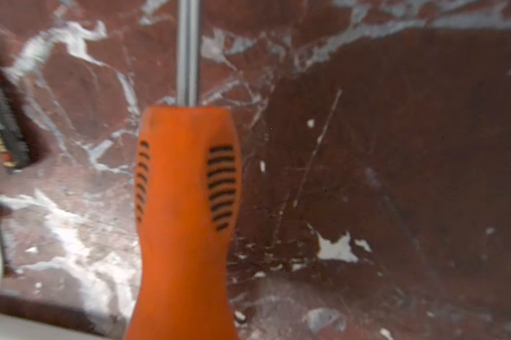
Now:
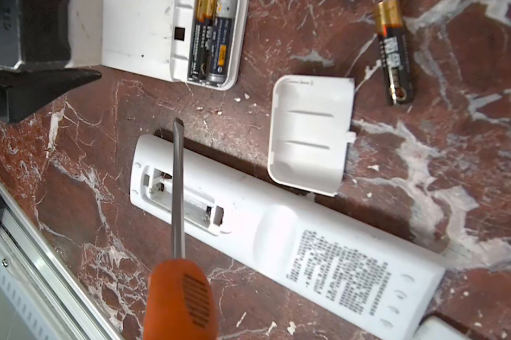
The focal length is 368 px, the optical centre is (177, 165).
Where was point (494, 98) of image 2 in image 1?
[107, 145]
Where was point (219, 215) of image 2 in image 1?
out of view
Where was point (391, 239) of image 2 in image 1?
[61, 339]
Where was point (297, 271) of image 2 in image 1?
out of view
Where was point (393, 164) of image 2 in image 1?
[48, 241]
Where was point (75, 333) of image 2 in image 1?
out of view
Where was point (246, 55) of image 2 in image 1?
out of view
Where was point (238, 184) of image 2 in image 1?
out of view
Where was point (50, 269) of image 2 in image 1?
out of view
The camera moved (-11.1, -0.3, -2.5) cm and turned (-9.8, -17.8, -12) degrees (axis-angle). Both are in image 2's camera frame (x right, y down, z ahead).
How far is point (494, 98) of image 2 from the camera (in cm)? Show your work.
Same point in image 1: (107, 145)
Lens distortion: small
With the camera's turn undone = (107, 145) rotated by (9.8, 17.8, 12) degrees = (234, 79)
Parallax in x = 234 - 494 = -260 px
Pixels from centre = 234 - 177 = 57 px
Depth = (focal length * move right - pixels from centre * move ahead) / parallax = (368 * (-11.1) - 57 * (-2.5)) / (-260) = (-4084.8 - (-142.5)) / (-260) = -3942.3 / (-260) = 15.2 cm
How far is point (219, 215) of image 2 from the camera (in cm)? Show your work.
Same point in image 1: out of view, so can't triangulate
Depth: about 22.2 cm
